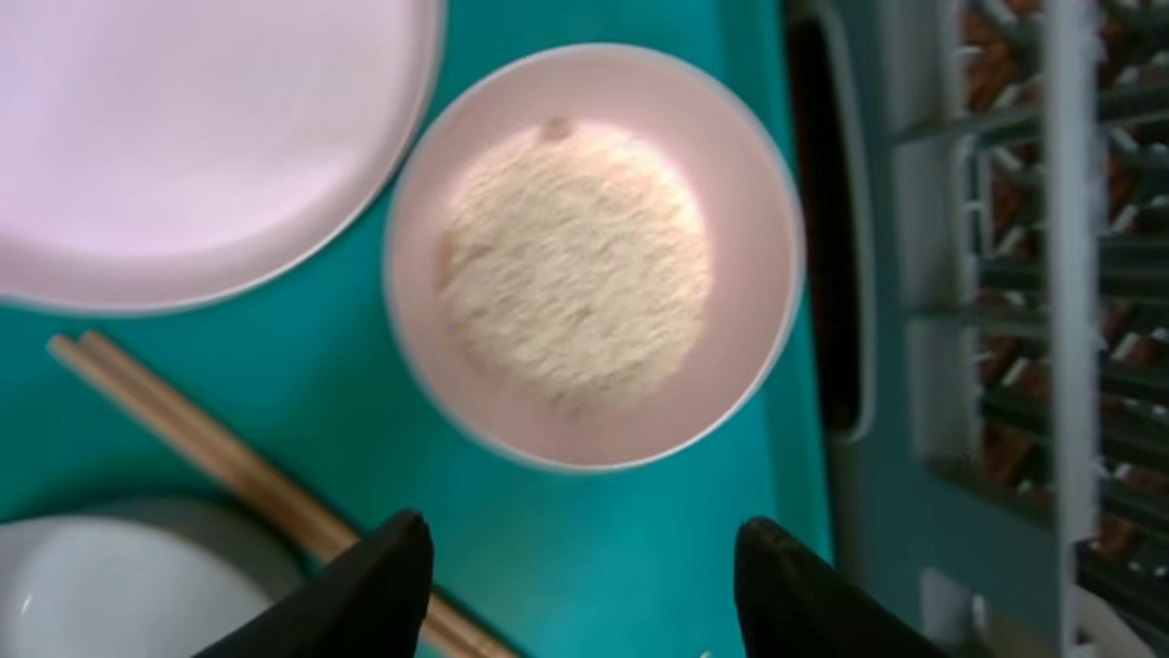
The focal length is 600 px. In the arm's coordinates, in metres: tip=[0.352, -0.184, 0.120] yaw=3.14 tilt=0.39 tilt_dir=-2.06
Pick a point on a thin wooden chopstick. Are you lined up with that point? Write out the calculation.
Thin wooden chopstick: pixel (95, 359)
Spot straight below the gripper: (525, 398)
Offset right in the image ≈ -0.136 m
Offset up in the image ≈ 0.012 m
Image right, in the arm's axes = (cos(yaw), sin(yaw)) = (cos(3.14), sin(3.14)) = (-1.000, 0.002)
Image up, in the arm's axes = (-sin(yaw), cos(yaw)) = (-0.002, -1.000)
Move = offset right * image right + offset up * image up = -0.136 * (-1.000, 0.002) + 0.012 * (-0.002, -1.000) = (0.136, -0.012) m
New position = tip + move = (0.352, -0.184) + (0.136, -0.012) = (0.488, -0.196) m
Distance to move = sqrt(0.136^2 + (-0.012)^2) = 0.137 m
Lined up (within 0.02 m)? 0.137 >= 0.02, so no
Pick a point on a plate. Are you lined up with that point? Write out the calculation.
Plate: pixel (209, 117)
Spot straight below the gripper: (525, 398)
Offset right in the image ≈ -0.097 m
Offset up in the image ≈ 0.088 m
Image right, in the arm's axes = (cos(yaw), sin(yaw)) = (cos(3.14), sin(3.14)) = (-1.000, 0.002)
Image up, in the arm's axes = (-sin(yaw), cos(yaw)) = (-0.002, -1.000)
Move = offset right * image right + offset up * image up = -0.097 * (-1.000, 0.002) + 0.088 * (-0.002, -1.000) = (0.097, -0.088) m
New position = tip + move = (0.352, -0.184) + (0.097, -0.088) = (0.449, -0.272) m
Distance to move = sqrt(0.097^2 + (-0.088)^2) = 0.131 m
Lined up (within 0.02 m)? 0.131 >= 0.02, so no
